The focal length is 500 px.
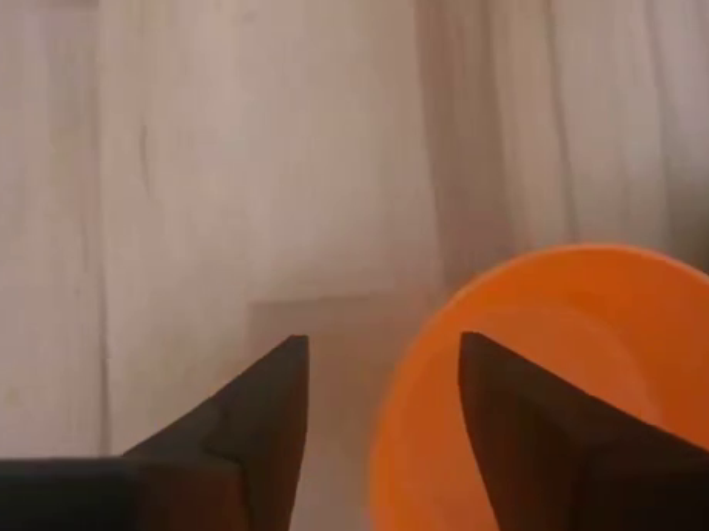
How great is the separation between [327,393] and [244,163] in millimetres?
82

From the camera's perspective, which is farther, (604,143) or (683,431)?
(604,143)

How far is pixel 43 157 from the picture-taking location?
161mm

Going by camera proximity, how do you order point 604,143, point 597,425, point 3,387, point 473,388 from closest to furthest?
point 597,425, point 473,388, point 3,387, point 604,143

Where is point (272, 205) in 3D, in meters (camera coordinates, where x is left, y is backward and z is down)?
(0.028, -0.168, -0.020)

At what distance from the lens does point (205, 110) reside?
0.169 m

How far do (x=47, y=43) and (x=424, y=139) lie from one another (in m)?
0.132

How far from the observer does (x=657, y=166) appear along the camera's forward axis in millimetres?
186

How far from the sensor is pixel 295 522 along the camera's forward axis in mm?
160

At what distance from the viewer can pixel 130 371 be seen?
15.8 centimetres

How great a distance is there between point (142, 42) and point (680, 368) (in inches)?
8.06

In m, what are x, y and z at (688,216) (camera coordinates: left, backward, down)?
(-0.122, -0.185, -0.018)

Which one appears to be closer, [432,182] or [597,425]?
[597,425]

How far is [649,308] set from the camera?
154 millimetres

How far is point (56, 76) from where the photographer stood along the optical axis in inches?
6.45

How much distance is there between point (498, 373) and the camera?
0.282 ft

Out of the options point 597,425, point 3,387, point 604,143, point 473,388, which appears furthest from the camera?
point 604,143

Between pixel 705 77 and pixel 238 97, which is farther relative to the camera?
pixel 705 77

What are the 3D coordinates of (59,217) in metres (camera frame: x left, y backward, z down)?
(0.096, -0.160, -0.016)

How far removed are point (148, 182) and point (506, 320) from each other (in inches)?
4.99

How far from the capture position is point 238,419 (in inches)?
2.58

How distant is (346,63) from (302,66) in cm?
1.5

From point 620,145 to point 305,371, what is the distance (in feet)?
0.509
